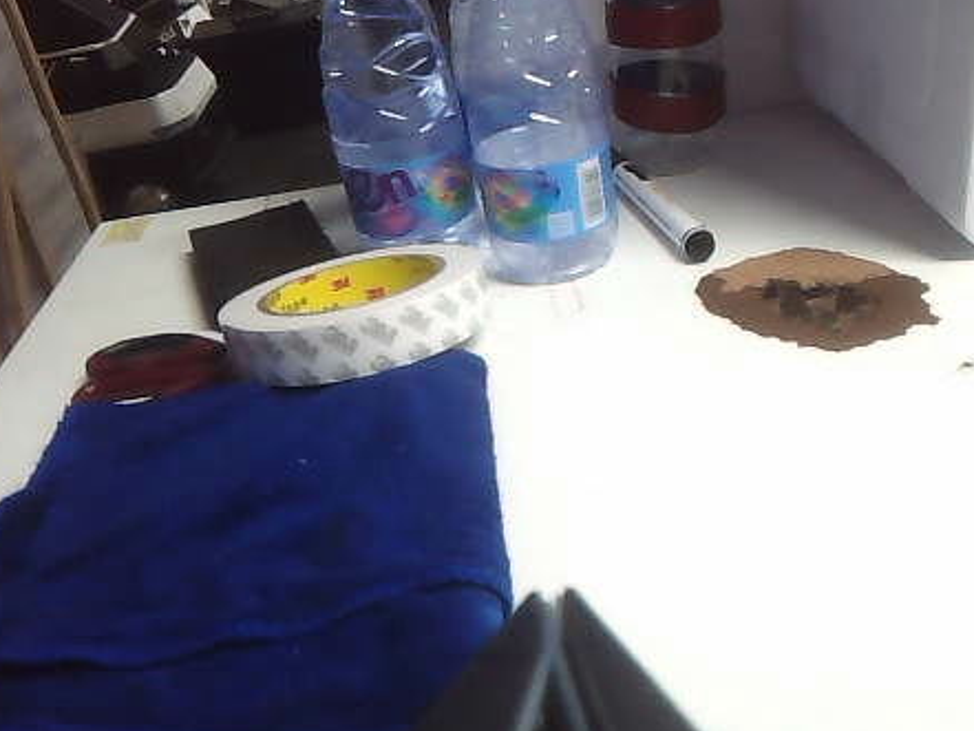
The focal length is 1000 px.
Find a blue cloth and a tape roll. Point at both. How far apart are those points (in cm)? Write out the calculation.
Blue cloth: at (191, 595), depth ≈ 30.1 cm
Tape roll: at (352, 314), depth ≈ 39.7 cm
Offset across the image ≈ 9.4 cm
Depth offset = 39.7 − 30.1 = 9.6 cm
Distance = √(offset across the image² + depth offset²) = √(9.4² + 9.6²) = 13.4 cm
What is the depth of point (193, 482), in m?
0.351
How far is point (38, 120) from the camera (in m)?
1.877
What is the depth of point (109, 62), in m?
2.224
